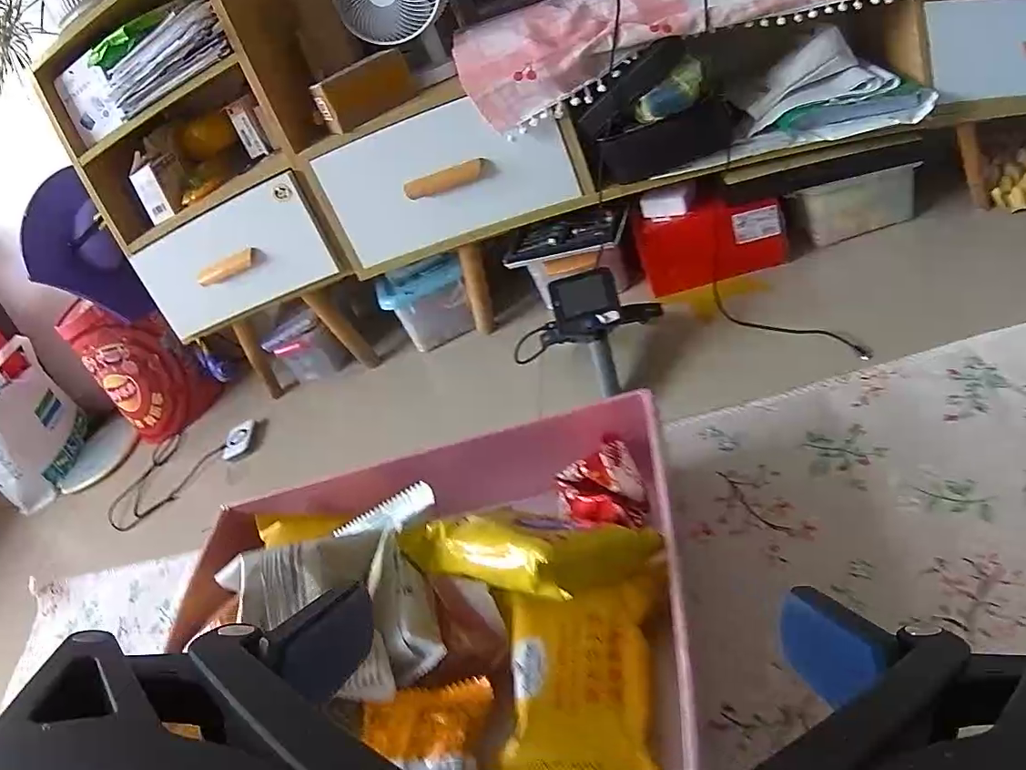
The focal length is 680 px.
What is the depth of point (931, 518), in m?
0.257
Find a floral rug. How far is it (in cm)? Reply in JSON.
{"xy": [989, 478], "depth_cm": 26.0}
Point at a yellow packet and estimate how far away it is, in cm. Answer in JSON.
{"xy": [543, 547], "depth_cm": 22.0}
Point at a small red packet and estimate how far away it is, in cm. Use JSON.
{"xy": [606, 483], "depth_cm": 27.8}
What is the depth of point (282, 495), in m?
0.337
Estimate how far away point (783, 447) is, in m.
0.313
